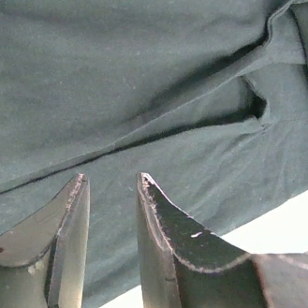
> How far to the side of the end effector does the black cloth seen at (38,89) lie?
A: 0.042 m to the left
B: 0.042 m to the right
A: 0.042 m to the left
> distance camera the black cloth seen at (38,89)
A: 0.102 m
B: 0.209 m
B: 0.209 m
